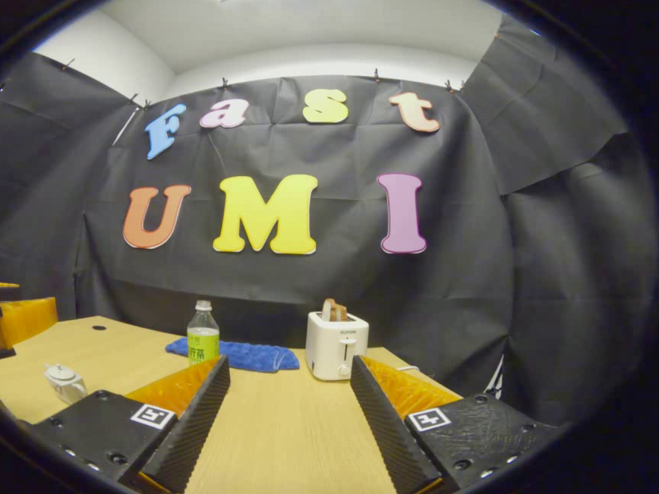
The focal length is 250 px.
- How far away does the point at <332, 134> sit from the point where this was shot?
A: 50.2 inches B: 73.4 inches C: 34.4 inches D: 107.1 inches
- C
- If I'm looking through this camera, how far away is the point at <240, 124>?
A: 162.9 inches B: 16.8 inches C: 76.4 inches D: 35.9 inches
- D
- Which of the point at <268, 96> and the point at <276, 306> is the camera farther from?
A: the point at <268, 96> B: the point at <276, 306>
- A
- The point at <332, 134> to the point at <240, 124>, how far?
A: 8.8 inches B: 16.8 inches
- B
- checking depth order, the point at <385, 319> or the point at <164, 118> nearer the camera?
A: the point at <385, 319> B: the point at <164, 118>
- A
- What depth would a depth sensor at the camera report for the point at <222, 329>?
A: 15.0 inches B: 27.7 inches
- B
